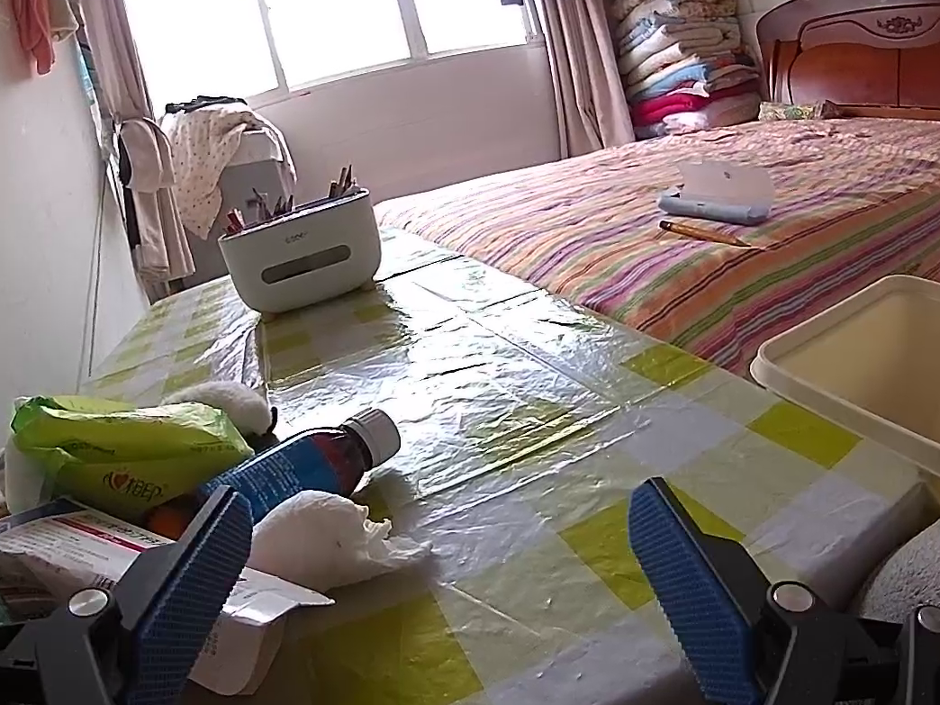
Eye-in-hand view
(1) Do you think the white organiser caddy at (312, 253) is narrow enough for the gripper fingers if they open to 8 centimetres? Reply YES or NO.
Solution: NO
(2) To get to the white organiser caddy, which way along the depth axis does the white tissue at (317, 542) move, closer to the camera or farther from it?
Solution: farther
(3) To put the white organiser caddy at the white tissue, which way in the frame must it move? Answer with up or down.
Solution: down
